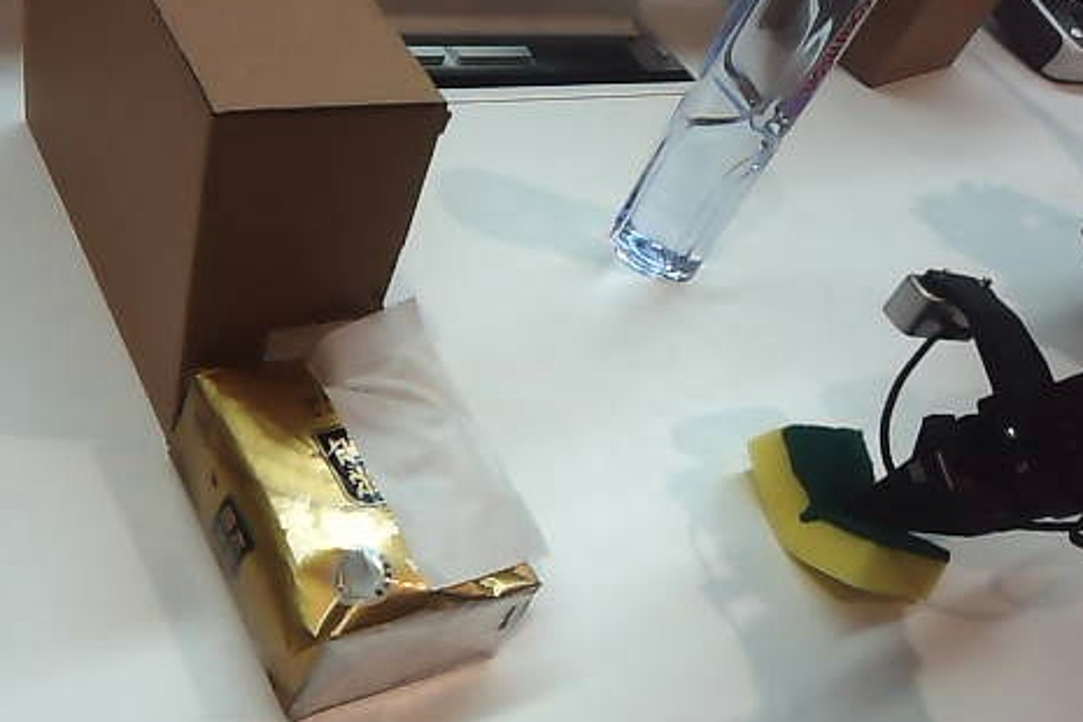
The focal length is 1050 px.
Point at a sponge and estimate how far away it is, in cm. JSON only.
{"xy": [811, 471], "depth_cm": 54.0}
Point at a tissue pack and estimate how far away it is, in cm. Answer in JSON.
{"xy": [345, 618], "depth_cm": 37.5}
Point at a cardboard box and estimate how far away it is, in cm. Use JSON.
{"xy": [236, 124], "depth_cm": 34.8}
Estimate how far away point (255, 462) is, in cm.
40.4
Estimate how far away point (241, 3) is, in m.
0.382
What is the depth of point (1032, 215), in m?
0.889
